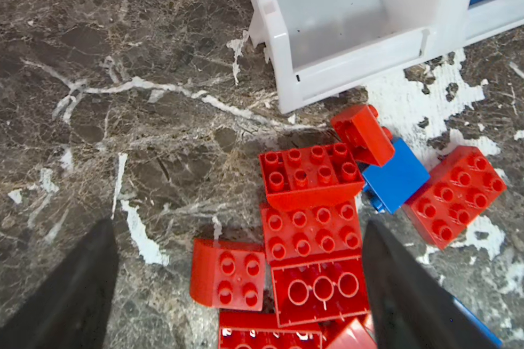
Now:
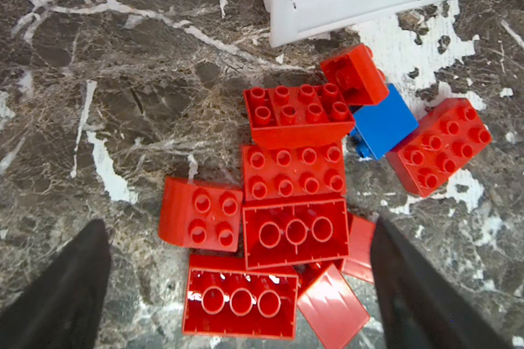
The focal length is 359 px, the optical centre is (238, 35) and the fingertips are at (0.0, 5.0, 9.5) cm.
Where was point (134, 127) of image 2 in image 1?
[162, 193]
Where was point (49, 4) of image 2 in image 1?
[82, 86]
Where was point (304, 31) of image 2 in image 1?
[310, 98]
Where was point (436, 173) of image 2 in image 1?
[450, 224]
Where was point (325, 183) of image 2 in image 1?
[341, 240]
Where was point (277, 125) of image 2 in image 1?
[290, 189]
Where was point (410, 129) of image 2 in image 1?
[421, 181]
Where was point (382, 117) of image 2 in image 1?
[390, 174]
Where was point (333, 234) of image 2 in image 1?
[358, 289]
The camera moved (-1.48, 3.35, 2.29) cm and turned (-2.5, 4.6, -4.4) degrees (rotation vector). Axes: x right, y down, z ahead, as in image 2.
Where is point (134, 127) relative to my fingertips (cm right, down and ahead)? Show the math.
Match in image 1: (162, 193)
Lens distortion: small, but non-square pixels can throw off triangulation
Depth by eye ≈ 22.9 cm
Right of the camera ≈ -6.6 cm
Down from the camera ≈ 5.5 cm
Offset = (right, down, depth) - fingertips = (-6.6, 5.5, 22.9) - (0.0, 5.0, 9.5) = (-6.6, 0.5, 13.4) cm
If I closed now, would that point be between the fingertips? no
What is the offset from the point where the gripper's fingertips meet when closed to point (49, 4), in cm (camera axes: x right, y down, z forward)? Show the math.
Match in image 1: (82, 86)
Lens distortion: small, but non-square pixels can throw off triangulation
Depth by eye ≈ 23.4 cm
Right of the camera = (x - centre x) · depth / focal length = (49 - 238) · 23.4 / 359 = -12.3 cm
Down from the camera = (y - centre y) · depth / focal length = (4 - 35) · 23.4 / 359 = -2.0 cm
Offset = (right, down, depth) - fingertips = (-12.3, -2.0, 23.4) - (0.0, 5.0, 9.5) = (-12.3, -7.0, 13.9) cm
If I closed now, would that point be between the fingertips? no
